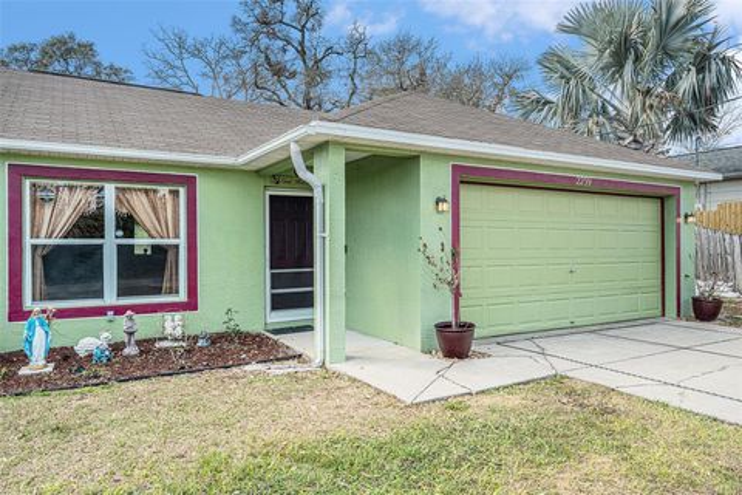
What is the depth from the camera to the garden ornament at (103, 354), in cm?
580.9
